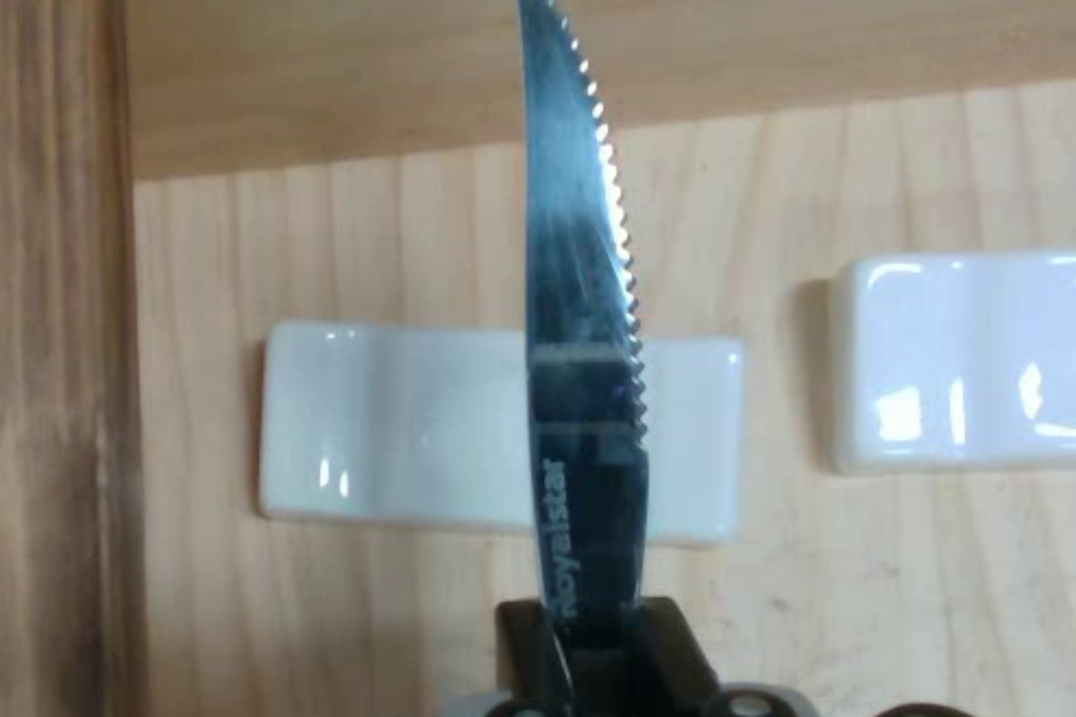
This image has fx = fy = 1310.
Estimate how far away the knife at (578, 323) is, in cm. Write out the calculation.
True size ≈ 1.4 cm
Endpoints: (528, 326), (635, 321)
Size in pixels = √((635 − 528)² + (326 − 321)²) = 107 px
Depth = focal length × true size / size in pixels = 1310 × 1.4 / 107 = 17.1 cm
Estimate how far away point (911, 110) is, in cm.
29.3
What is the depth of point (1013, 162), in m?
0.289
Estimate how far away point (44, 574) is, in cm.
19.8
